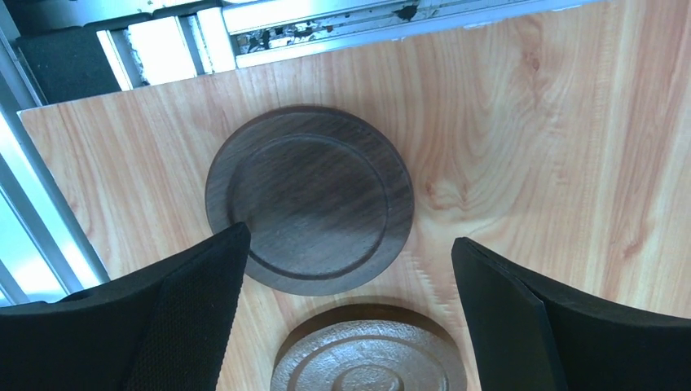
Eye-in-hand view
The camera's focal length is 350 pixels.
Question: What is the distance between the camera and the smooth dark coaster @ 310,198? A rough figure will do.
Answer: 6 in

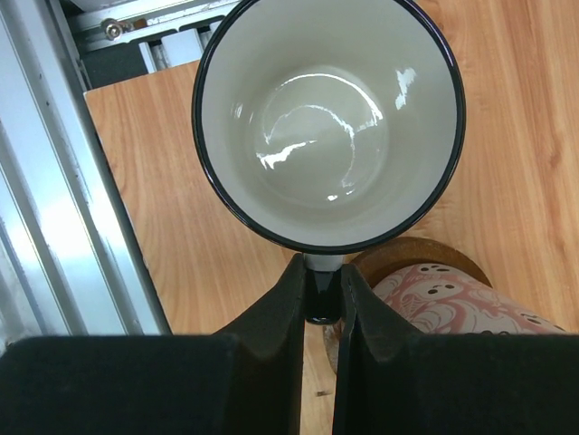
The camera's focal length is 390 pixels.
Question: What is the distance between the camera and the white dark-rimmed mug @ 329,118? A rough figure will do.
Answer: 6 in

